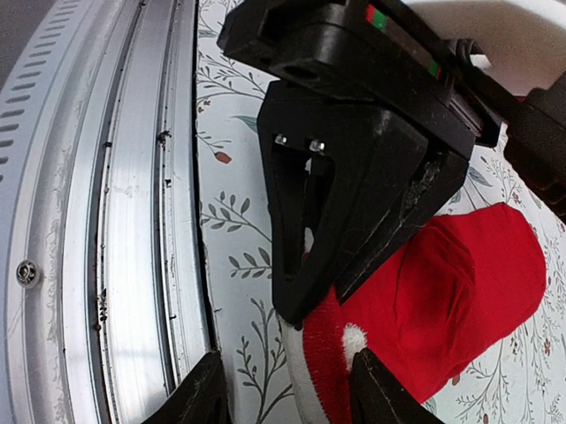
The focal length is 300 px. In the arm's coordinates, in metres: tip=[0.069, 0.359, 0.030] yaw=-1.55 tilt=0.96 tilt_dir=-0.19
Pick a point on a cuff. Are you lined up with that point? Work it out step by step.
Cuff: pixel (318, 357)
Going straight down, the gripper lands at: (273, 362)
Gap right in the image ≈ 0.008 m
Gap up in the image ≈ 0.002 m
Image right, in the arm's axes = (cos(yaw), sin(yaw)) = (cos(-1.55), sin(-1.55)) = (0.021, -1.000)
Image up, in the arm's axes = (-sin(yaw), cos(yaw)) = (1.000, 0.021)
Move = gap right · image right + gap up · image up = 0.008 · (0.021, -1.000) + 0.002 · (1.000, 0.021) = (0.002, -0.008) m
Target = tip + move = (0.069, 0.359) + (0.002, -0.008) = (0.071, 0.351) m
Length of the move = √(0.002² + (-0.008)²) = 0.008 m
Lined up (within 0.02 m)? 0.008 < 0.02, so yes
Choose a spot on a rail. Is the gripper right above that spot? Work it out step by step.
Rail: pixel (133, 221)
Going straight down, the gripper lands at: (273, 362)
Gap right in the image ≈ -0.063 m
Gap up in the image ≈ 0.055 m
Image right, in the arm's axes = (cos(yaw), sin(yaw)) = (cos(-1.55), sin(-1.55)) = (0.021, -1.000)
Image up, in the arm's axes = (-sin(yaw), cos(yaw)) = (1.000, 0.021)
Move = gap right · image right + gap up · image up = -0.063 · (0.021, -1.000) + 0.055 · (1.000, 0.021) = (0.054, 0.064) m
Target = tip + move = (0.069, 0.359) + (0.054, 0.064) = (0.123, 0.423) m
Length of the move = √(0.054² + 0.064²) = 0.084 m
Lined up (within 0.02 m)? 0.084 ≥ 0.02, so no
